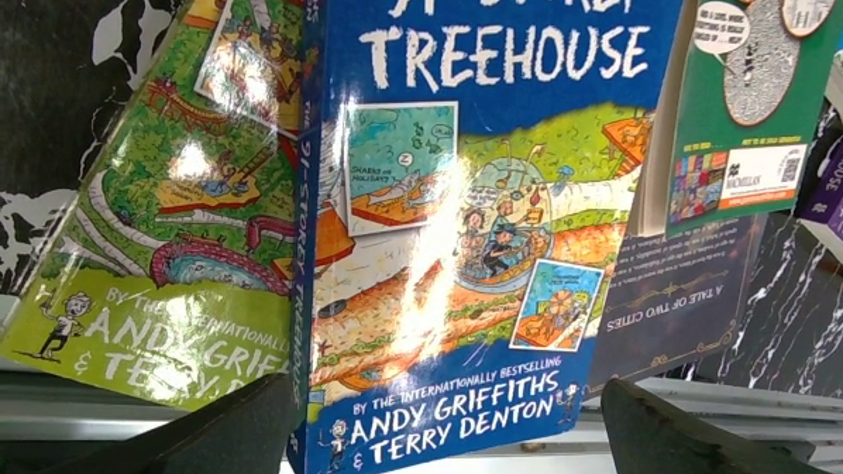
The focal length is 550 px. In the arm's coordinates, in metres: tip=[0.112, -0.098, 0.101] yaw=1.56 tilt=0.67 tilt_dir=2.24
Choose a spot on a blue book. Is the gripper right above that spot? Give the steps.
Blue book: at (477, 110)
Going straight down, the gripper lands at: (372, 322)
Error right in the image ≈ 0.039 m
Error up in the image ≈ 0.066 m
Image right, in the arm's axes = (cos(yaw), sin(yaw)) = (cos(1.56), sin(1.56)) = (0.011, 1.000)
Image up, in the arm's axes = (-sin(yaw), cos(yaw)) = (-1.000, 0.011)
Move = error right × image right + error up × image up = 0.039 × (0.011, 1.000) + 0.066 × (-1.000, 0.011) = (-0.066, 0.040) m
Target = tip + move = (0.112, -0.098) + (-0.066, 0.040) = (0.046, -0.058) m
Distance to move = √((-0.066)² + 0.040²) = 0.077 m
Lined up (within 0.02 m)? 0.077 ≥ 0.02, so no
